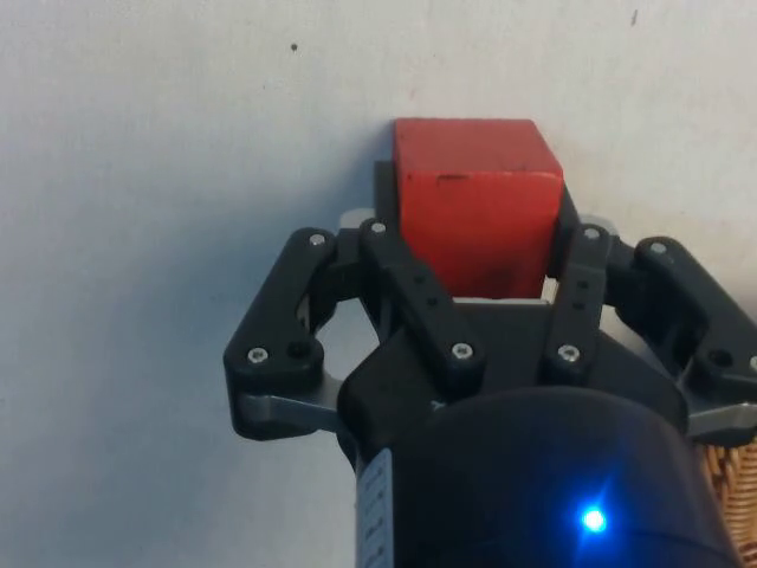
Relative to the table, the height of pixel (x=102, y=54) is 0 mm.
